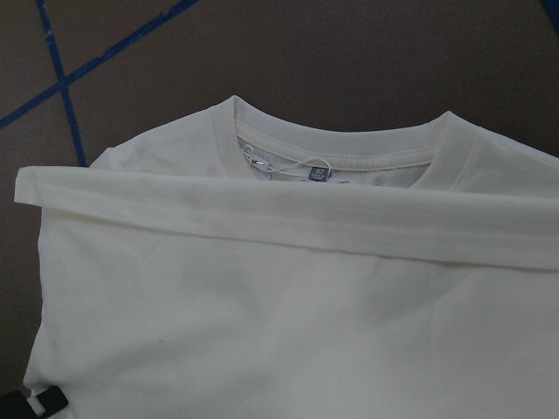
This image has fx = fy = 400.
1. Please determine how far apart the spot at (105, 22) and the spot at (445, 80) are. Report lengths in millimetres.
317 mm
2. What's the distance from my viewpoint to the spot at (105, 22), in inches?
Approximately 15.3 in.
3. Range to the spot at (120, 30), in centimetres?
Its depth is about 38.1 cm.
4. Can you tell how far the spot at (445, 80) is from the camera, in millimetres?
Around 278 mm.
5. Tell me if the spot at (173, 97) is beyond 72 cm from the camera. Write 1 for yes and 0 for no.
0
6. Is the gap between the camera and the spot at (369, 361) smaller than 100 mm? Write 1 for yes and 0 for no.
0
